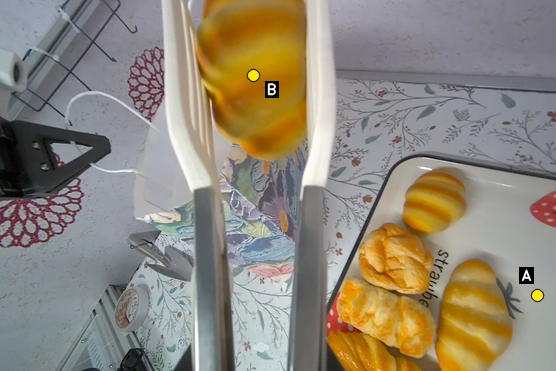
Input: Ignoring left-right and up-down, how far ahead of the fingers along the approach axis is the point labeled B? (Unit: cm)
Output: 4.5 cm.
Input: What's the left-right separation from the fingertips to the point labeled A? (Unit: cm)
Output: 31.2 cm to the right.
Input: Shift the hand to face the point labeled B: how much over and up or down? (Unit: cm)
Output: 0.1 cm to the left, then 8.7 cm up.
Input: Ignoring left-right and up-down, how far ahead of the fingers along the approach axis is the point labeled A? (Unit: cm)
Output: 13.6 cm.
